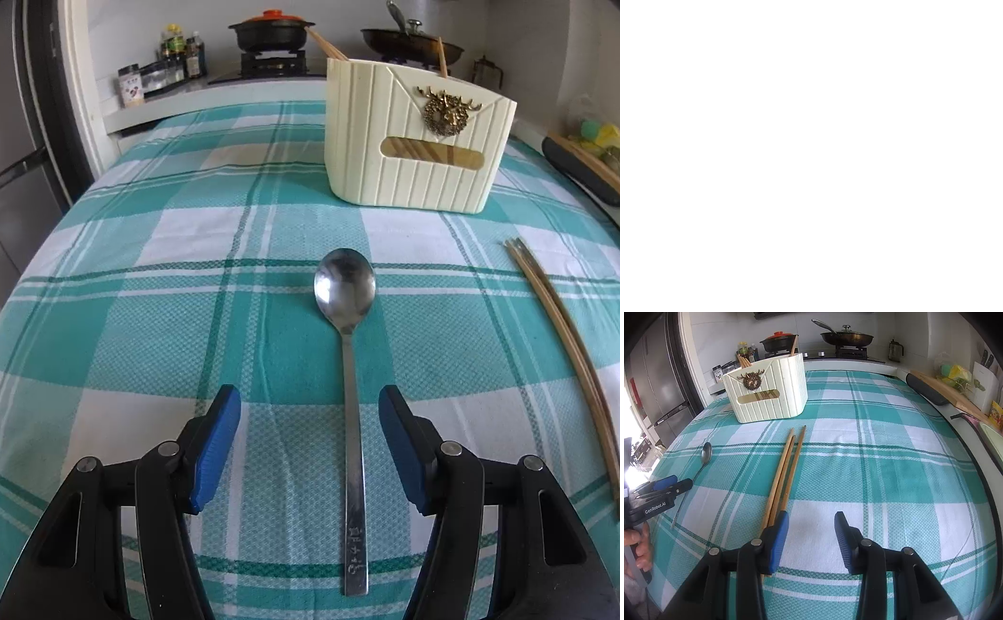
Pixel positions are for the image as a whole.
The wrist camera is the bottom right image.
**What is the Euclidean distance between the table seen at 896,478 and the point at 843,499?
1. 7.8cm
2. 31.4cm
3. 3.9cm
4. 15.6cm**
1. 7.8cm

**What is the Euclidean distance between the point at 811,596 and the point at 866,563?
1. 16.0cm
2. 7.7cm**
2. 7.7cm

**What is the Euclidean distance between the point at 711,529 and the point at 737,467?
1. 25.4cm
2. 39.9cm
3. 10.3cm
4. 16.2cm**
3. 10.3cm

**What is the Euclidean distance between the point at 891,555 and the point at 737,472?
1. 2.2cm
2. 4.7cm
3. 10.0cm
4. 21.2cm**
4. 21.2cm

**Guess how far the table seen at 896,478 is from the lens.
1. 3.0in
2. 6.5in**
2. 6.5in

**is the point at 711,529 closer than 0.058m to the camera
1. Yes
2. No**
2. No

